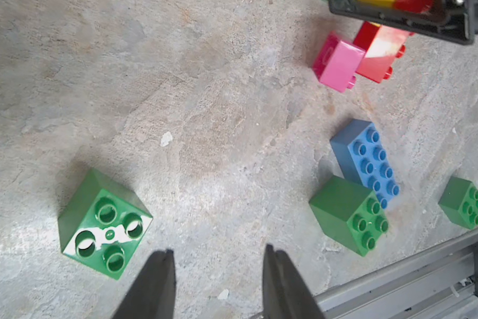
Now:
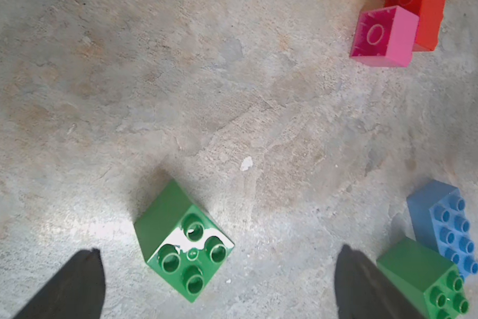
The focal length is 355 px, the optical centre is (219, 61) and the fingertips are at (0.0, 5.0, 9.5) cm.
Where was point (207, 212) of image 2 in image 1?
[131, 192]
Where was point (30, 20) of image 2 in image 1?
out of view
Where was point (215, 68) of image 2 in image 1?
[117, 53]
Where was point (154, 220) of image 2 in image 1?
[74, 211]
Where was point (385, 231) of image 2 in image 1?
[314, 174]
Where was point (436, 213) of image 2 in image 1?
[355, 149]
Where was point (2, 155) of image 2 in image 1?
out of view
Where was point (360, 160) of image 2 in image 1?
[280, 114]
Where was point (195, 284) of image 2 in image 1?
[116, 262]
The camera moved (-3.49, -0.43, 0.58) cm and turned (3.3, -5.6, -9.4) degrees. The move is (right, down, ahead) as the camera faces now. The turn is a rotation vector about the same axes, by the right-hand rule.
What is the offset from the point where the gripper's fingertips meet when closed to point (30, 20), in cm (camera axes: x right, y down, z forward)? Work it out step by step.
In image 1: out of view, so can't triangulate
Estimated depth ≈ 16.8 cm
Right of the camera = (x - centre x) · depth / focal length = (30 - 219) · 16.8 / 355 = -8.9 cm
Down from the camera = (y - centre y) · depth / focal length = (20 - 61) · 16.8 / 355 = -1.9 cm
From the fingertips = (right, down, depth) - fingertips = (-8.9, -1.9, 16.8) - (0.0, 5.0, 9.5) = (-8.9, -6.9, 7.3) cm
Would the fingertips close on that exact spot? no
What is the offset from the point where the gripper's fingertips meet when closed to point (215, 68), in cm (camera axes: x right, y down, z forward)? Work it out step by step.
In image 1: (117, 53)
Lens distortion: small
With the camera's turn undone = (117, 53) rotated by (-3.3, 5.6, 9.4) degrees = (155, 60)
Shift in x = 155 - 215 = -60 px
Pixels from centre = 155 - 219 = -64 px
Depth = (focal length · move right - pixels from centre · move ahead) / shift = (355 · (-3.49) - (-64) · 0.58) / (-60) = (-1238.95 - (-37.12)) / (-60) = -1201.83 / (-60) = 20.0 cm
Right of the camera = (x - centre x) · depth / focal length = (215 - 219) · 20.0 / 355 = -0.2 cm
Down from the camera = (y - centre y) · depth / focal length = (68 - 61) · 20.0 / 355 = 0.4 cm
From the fingertips = (right, down, depth) - fingertips = (-0.2, 0.4, 20.0) - (0.0, 5.0, 9.5) = (-0.2, -4.6, 10.5) cm
Would the fingertips close on that exact spot? no
